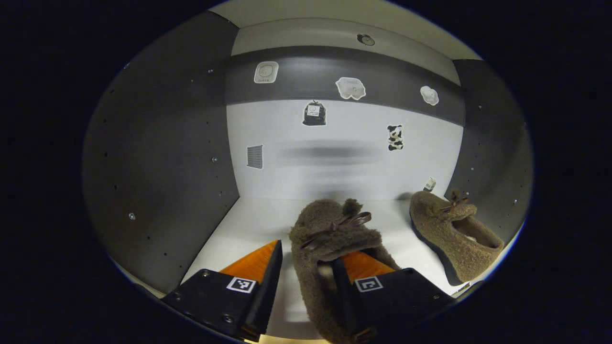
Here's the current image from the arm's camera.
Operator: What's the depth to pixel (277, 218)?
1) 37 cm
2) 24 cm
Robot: 2
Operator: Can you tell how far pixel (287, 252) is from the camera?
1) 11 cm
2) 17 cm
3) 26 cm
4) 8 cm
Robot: 2
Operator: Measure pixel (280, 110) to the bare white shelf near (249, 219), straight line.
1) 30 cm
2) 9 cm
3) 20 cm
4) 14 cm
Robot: 3
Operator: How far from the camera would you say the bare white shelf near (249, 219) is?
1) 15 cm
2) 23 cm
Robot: 2
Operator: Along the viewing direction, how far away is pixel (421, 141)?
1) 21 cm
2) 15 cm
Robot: 1
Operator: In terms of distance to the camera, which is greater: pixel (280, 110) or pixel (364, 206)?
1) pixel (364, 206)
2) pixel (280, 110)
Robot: 1
